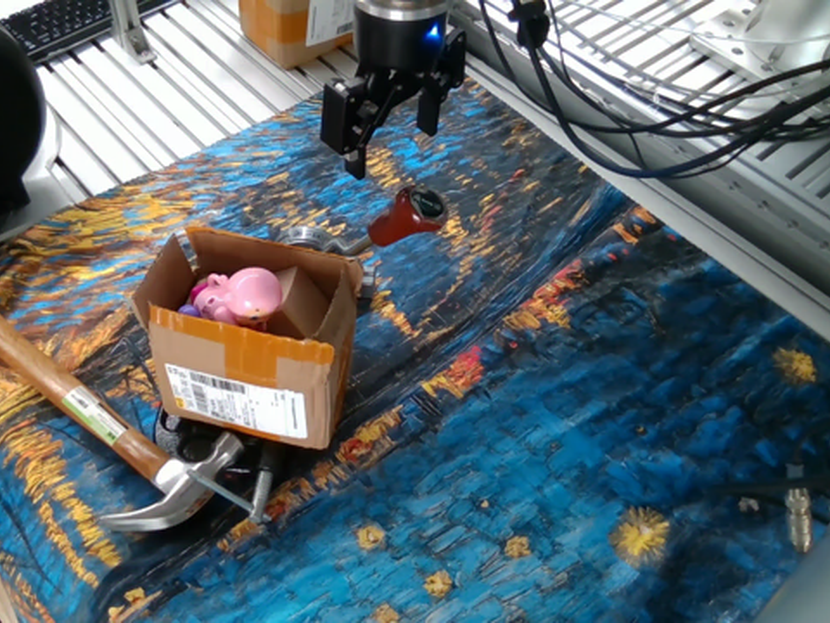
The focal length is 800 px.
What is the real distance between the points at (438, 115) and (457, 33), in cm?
7.9
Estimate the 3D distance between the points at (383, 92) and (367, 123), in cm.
2.9
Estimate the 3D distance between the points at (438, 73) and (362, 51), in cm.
12.0
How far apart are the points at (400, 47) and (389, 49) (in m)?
0.008
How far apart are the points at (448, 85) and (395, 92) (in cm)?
8.9
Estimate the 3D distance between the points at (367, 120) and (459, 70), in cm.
10.7
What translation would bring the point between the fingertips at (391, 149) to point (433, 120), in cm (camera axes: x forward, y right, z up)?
0.0, 3.9, 2.7
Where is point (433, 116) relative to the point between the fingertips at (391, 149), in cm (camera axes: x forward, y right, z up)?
-0.3, 3.8, 3.0
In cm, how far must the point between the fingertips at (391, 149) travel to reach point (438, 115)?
5.3
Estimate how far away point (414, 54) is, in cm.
62.4
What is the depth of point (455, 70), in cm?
71.3
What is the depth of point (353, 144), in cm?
68.5
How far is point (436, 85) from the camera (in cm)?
70.0
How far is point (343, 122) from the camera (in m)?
0.652
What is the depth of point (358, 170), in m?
0.714
